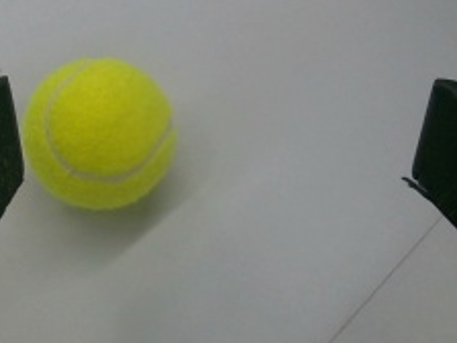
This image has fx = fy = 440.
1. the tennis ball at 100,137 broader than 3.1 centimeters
yep
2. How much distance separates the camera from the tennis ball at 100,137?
Estimated at 16.7 centimeters.
